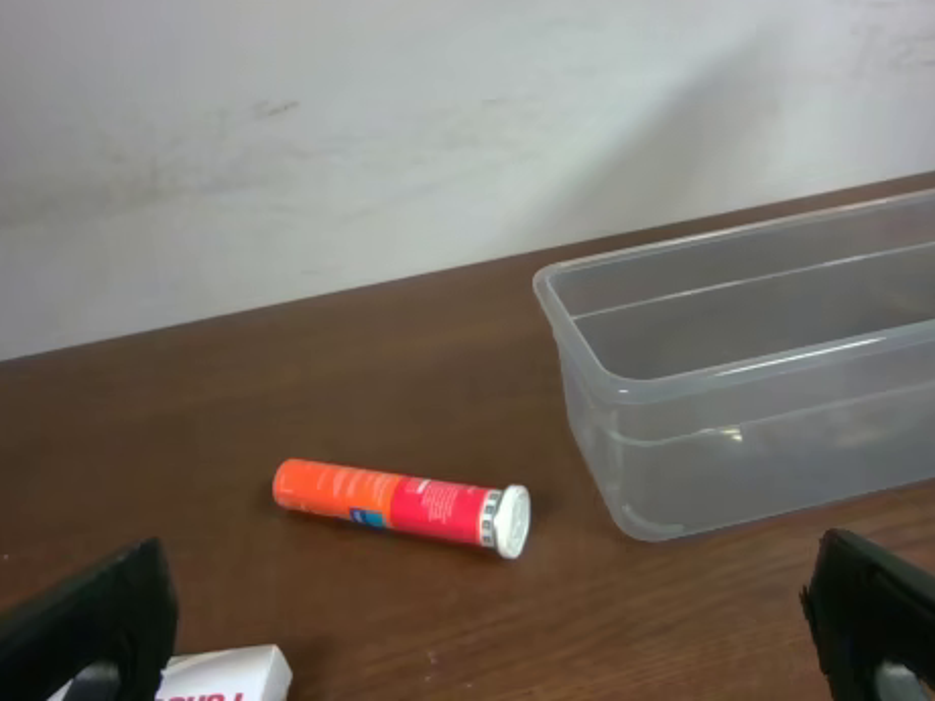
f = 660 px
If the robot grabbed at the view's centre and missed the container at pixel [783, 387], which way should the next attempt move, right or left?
Right
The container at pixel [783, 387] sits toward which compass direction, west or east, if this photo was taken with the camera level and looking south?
West
